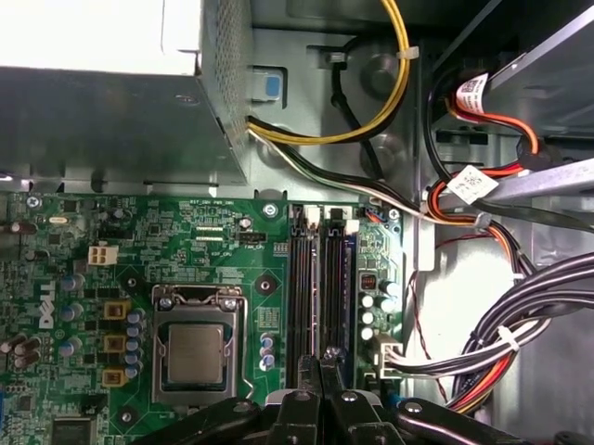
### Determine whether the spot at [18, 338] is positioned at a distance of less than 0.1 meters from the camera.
Nope

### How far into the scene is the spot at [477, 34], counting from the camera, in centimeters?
I'd say 17.5 centimeters.

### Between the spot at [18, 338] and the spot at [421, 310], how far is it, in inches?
Close to 9.2 inches.

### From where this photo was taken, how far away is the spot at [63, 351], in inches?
The depth is 7.6 inches.

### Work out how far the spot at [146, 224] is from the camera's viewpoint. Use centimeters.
Depth: 20.9 centimeters.

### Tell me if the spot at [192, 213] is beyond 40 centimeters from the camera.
Nope

